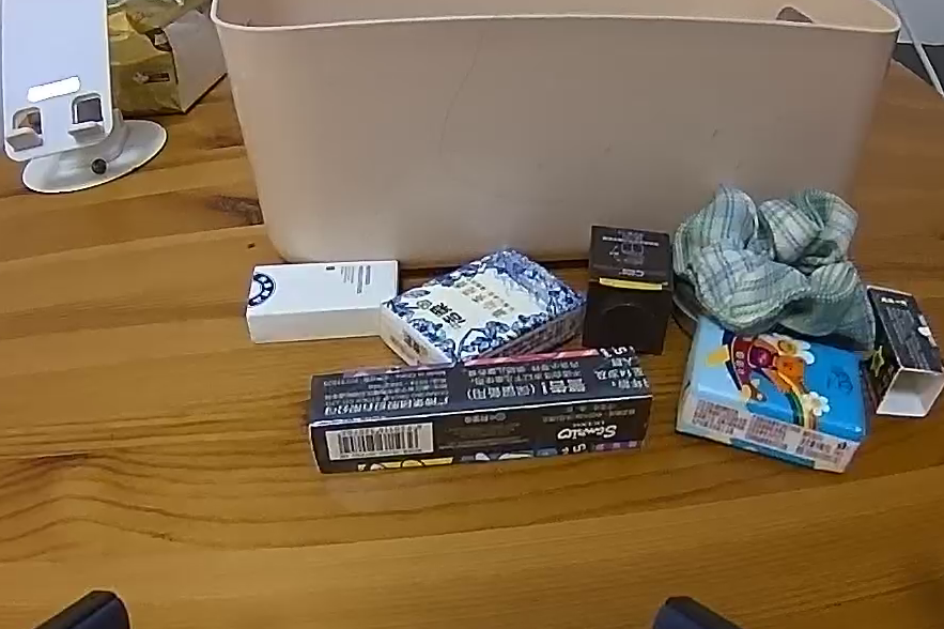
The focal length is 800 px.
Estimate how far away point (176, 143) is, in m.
0.475
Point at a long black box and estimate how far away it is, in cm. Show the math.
Location: (481, 419)
Edges: (307, 426), (652, 397)
Span in pixels = √((652 - 307)² + (426 - 397)²) = 346 px
Actual span ≈ 11.5 cm
Distance = focal length × actual span / span in pixels = 800 × 11.5 / 346 = 26.6 cm
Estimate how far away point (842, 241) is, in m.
0.278
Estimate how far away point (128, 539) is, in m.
0.258
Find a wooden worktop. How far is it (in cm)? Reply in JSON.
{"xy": [180, 548], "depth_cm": 25.5}
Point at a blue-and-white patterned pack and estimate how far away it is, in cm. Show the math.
Location: (484, 307)
Edges: (380, 321), (577, 294)
Span in pixels = √((577 - 380)² + (321 - 294)²) = 199 px
Actual span ≈ 7.6 cm
Distance = focal length × actual span / span in pixels = 800 × 7.6 / 199 = 30.6 cm
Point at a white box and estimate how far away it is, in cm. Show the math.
Location: (321, 298)
Edges: (246, 305), (389, 300)
Span in pixels = √((389 - 246)² + (305 - 300)²) = 143 px
Actual span ≈ 5.9 cm
Distance = focal length × actual span / span in pixels = 800 × 5.9 / 143 = 33.0 cm
